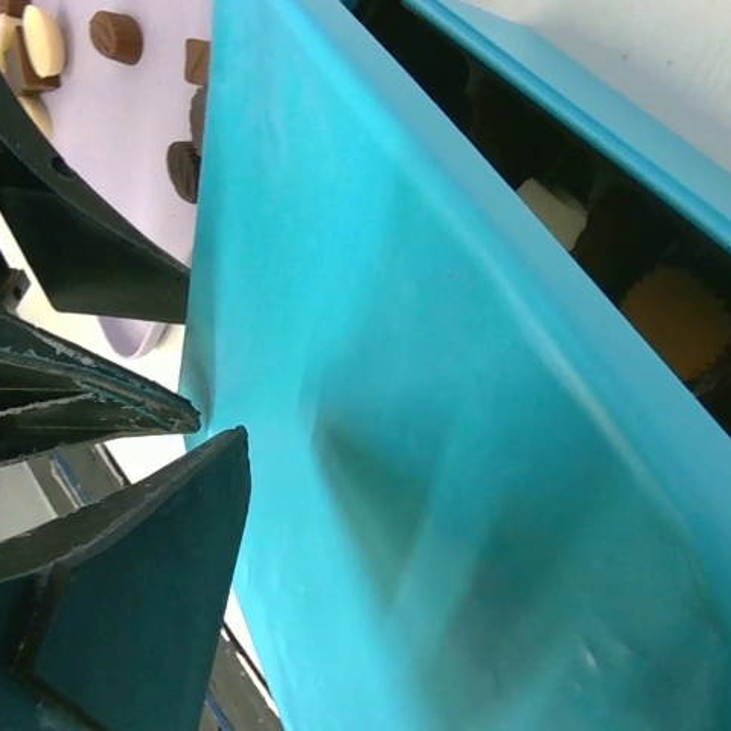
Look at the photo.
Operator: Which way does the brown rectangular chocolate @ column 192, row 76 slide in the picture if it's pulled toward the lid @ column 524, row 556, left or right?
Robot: Right.
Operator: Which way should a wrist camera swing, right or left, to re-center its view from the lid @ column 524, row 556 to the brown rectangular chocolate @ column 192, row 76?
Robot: Left.
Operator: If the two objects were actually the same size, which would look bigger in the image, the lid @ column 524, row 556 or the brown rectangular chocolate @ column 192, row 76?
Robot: The lid.
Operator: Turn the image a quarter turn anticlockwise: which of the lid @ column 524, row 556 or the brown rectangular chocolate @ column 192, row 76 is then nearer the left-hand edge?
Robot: The brown rectangular chocolate.
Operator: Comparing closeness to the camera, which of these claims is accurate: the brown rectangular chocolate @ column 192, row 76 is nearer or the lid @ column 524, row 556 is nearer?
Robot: The lid is nearer.
